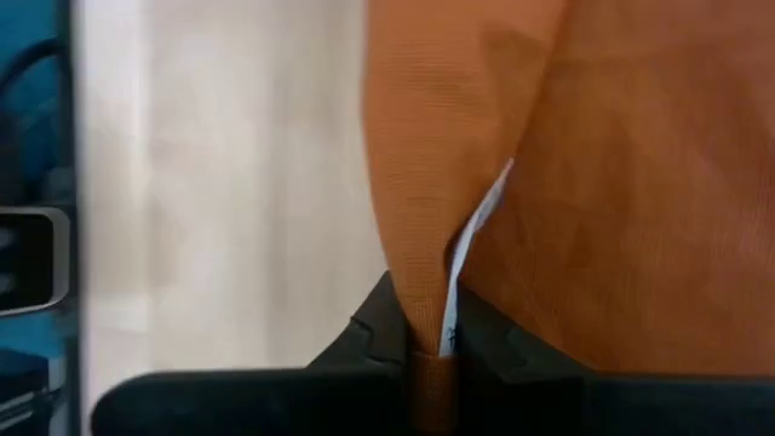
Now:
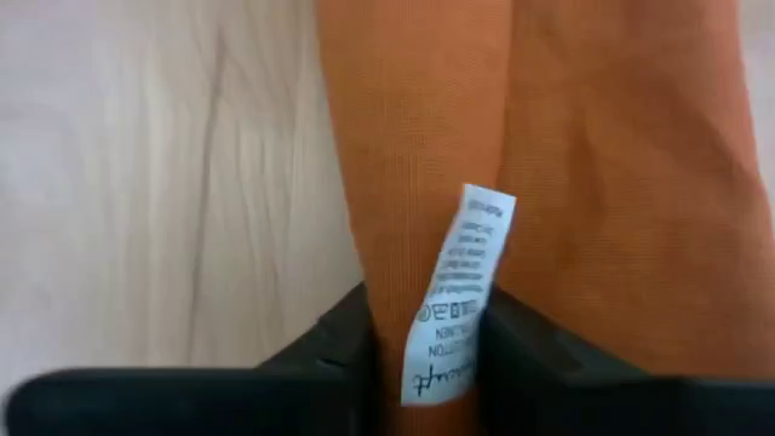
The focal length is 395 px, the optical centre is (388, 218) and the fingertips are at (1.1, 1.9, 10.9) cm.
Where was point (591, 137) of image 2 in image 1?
[635, 133]
